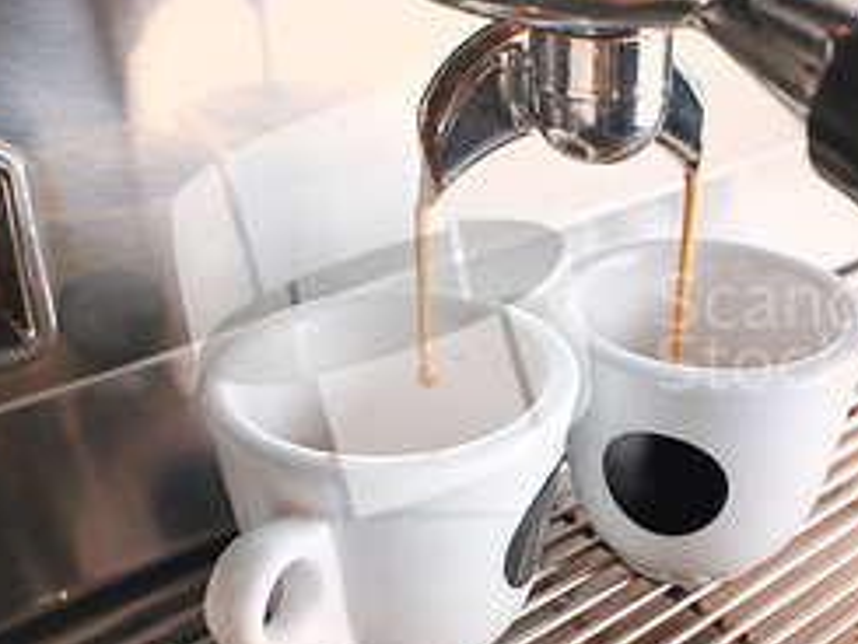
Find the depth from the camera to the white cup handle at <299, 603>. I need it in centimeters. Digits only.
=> 27.1
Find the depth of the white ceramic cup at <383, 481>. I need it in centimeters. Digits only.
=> 26.3
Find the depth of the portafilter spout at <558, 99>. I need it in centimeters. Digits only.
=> 24.9
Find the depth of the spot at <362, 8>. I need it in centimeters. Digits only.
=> 35.0
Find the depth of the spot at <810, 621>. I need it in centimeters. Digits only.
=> 32.4
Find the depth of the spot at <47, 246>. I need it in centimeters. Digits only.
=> 31.0
